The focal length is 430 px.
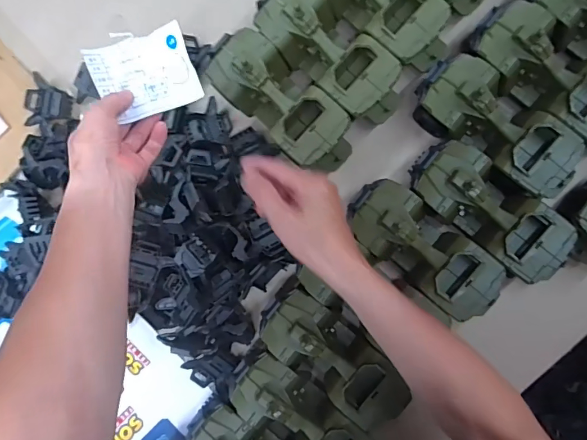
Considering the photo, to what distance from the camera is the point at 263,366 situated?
484mm

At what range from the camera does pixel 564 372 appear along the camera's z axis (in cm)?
92.8

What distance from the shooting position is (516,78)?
46.9 cm

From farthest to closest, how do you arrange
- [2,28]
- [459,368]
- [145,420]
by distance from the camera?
[2,28], [145,420], [459,368]

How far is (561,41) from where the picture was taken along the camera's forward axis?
1.539 ft

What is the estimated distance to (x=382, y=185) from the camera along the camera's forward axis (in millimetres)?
475

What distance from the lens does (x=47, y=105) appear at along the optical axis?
598 millimetres

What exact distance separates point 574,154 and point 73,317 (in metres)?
0.48

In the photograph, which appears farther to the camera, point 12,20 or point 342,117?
point 12,20

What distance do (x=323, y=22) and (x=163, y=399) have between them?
1.675ft

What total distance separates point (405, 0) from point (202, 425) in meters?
0.53

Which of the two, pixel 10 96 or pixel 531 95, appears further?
pixel 10 96

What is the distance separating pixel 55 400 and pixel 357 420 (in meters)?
0.31

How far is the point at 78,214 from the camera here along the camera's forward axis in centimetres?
34.6

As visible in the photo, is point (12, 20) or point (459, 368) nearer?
point (459, 368)

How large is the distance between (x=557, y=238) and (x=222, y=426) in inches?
16.49

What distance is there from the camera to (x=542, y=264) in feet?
1.42

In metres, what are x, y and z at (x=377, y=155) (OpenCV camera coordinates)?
(0.106, -0.079, 0.536)

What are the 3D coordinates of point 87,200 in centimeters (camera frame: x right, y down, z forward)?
(-16.0, -1.4, 35.4)

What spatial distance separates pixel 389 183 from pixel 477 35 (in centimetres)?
18.5

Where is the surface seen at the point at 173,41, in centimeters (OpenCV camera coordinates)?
(-11.7, -17.5, 44.9)

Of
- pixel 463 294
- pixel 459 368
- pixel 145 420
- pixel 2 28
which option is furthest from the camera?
pixel 2 28

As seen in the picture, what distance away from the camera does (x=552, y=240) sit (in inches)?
17.02
